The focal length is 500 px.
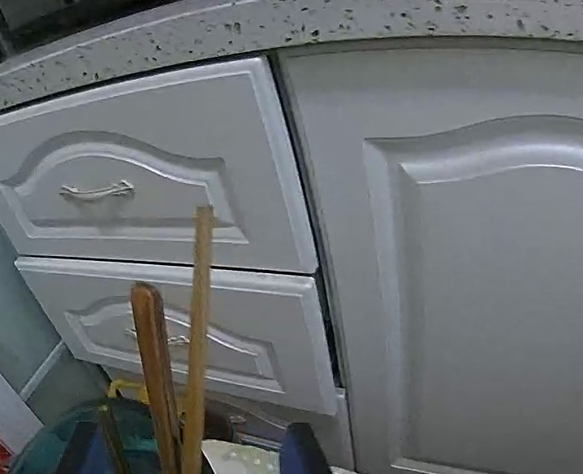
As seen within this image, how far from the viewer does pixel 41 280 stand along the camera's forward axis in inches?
25.72

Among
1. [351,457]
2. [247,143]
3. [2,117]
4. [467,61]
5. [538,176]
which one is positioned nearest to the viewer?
[467,61]

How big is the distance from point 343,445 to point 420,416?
0.461ft

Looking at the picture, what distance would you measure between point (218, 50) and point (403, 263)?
0.254m

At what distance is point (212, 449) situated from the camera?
337mm

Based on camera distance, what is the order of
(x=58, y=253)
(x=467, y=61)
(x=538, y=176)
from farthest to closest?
(x=58, y=253) → (x=538, y=176) → (x=467, y=61)

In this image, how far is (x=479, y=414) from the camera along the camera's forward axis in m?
0.557

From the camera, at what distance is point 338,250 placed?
0.490m

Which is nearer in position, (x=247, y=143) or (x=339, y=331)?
(x=247, y=143)

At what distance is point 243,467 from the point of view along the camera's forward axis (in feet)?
1.042

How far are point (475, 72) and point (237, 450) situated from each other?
1.063ft

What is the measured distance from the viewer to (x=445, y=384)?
0.550 metres

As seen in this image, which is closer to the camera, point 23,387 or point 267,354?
point 267,354

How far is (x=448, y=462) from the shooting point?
63.8 cm

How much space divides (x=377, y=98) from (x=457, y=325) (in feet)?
0.804

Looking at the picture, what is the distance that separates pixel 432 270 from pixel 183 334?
0.315 meters

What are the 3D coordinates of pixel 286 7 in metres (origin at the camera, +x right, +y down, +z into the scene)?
(0.003, -0.167, 0.339)

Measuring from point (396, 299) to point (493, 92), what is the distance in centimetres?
23.8

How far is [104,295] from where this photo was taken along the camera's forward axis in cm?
62.0

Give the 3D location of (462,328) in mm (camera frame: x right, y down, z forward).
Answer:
(179, 87, 490)

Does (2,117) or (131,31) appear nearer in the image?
(131,31)

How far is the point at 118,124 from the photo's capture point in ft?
1.483

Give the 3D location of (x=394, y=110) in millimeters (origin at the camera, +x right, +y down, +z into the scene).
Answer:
(83, -99, 382)
